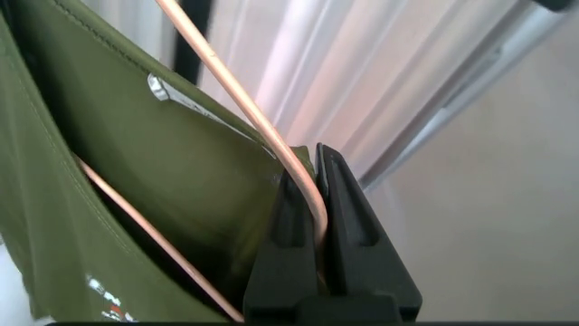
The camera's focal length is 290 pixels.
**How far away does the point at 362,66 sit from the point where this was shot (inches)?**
39.5

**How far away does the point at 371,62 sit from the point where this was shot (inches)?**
39.3

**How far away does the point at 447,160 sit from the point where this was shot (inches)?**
39.8

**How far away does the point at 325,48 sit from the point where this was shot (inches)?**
36.5

